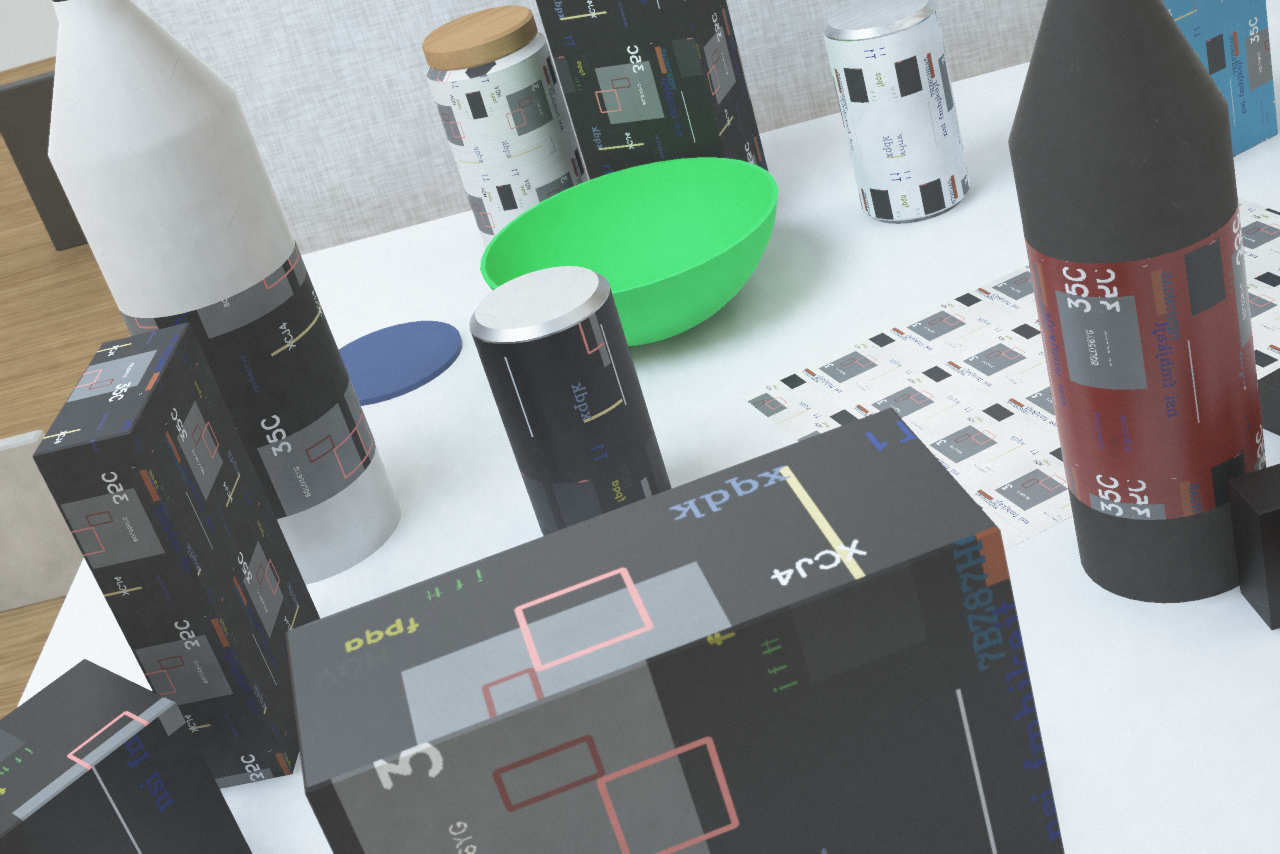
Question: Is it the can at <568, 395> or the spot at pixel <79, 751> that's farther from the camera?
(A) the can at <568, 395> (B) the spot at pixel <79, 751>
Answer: A

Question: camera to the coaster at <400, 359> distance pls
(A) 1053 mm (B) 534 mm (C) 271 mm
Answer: A

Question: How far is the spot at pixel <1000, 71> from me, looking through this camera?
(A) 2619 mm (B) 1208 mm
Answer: B

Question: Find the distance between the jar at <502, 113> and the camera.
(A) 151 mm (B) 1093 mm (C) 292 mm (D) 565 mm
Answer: B

